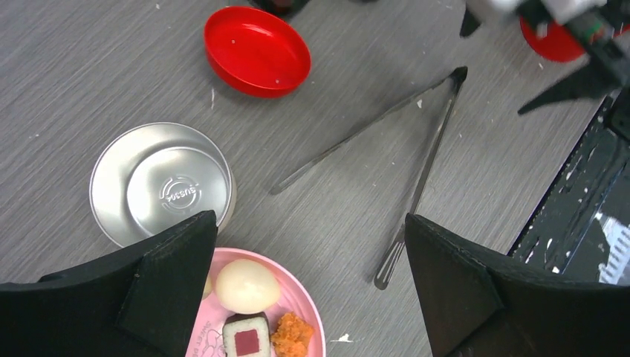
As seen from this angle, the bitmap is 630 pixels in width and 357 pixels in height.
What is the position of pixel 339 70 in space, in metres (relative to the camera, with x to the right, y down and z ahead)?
(0.029, -0.130, 0.378)

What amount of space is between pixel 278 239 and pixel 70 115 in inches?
9.80

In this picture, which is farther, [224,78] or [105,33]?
[105,33]

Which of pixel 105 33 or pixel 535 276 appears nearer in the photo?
pixel 535 276

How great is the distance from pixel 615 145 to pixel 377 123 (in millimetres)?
325

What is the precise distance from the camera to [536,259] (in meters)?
0.378

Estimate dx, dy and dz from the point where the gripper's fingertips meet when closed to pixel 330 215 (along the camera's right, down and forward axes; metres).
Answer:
(0.020, 0.020, 0.202)

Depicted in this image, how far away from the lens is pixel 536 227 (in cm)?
38.5

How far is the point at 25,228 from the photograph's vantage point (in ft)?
1.003

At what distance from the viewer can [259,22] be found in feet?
1.167

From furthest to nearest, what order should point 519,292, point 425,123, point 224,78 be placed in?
point 425,123
point 224,78
point 519,292

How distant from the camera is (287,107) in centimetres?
36.2

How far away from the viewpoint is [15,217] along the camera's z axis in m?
0.306

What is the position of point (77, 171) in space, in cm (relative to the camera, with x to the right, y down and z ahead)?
(-23.9, -0.9, 32.0)

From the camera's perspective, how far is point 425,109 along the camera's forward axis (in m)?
0.387

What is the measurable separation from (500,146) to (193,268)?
39.5 centimetres

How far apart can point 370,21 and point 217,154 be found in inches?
10.03

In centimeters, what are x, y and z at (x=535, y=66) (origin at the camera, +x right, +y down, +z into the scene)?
(29.2, -15.1, 42.0)

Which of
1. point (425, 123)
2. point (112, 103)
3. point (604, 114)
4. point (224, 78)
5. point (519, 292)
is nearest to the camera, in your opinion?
point (519, 292)

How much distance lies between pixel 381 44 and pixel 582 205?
0.321 m

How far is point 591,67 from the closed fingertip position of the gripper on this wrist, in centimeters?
19.3

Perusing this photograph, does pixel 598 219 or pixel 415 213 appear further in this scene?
pixel 598 219

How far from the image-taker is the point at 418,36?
0.400m

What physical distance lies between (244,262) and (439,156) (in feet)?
0.827

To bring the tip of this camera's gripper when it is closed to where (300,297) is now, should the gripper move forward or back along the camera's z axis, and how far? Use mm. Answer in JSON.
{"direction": "forward", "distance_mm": 166}

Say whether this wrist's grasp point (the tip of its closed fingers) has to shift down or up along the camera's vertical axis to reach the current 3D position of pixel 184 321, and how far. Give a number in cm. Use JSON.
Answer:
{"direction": "down", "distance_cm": 3.3}

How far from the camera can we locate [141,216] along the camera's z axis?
31.4 centimetres
